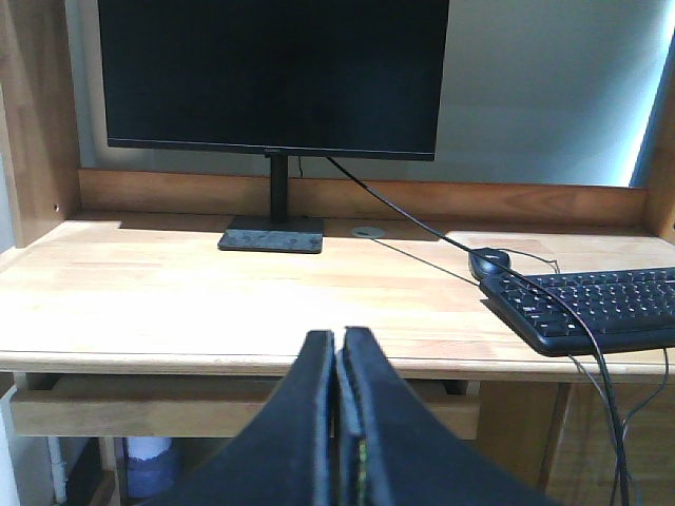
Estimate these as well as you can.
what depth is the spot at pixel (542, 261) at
35.6 in.
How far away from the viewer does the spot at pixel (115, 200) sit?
40.4 in.
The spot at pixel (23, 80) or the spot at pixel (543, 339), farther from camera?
The spot at pixel (23, 80).
